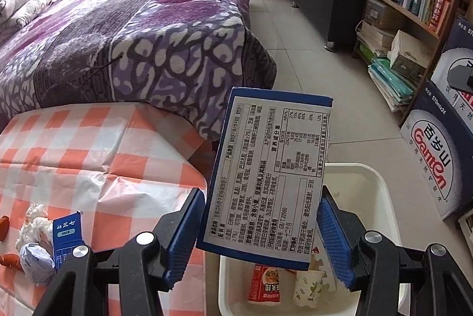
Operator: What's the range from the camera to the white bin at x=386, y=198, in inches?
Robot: 11.2 in.
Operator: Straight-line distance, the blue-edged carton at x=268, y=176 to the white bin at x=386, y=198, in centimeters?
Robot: 25.4 cm.
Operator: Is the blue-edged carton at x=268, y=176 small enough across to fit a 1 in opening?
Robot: No.
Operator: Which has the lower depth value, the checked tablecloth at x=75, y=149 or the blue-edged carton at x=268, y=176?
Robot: The blue-edged carton.
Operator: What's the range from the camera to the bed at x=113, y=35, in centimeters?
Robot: 41.6 cm.
